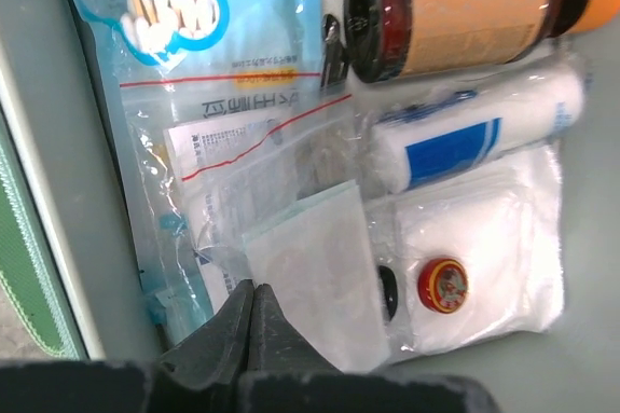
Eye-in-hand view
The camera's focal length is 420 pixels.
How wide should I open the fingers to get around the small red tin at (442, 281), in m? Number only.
0.024
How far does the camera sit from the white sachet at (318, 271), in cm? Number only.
17.1
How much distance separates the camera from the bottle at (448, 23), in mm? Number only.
143
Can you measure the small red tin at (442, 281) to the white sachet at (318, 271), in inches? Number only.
2.6
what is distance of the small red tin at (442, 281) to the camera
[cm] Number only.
19.5
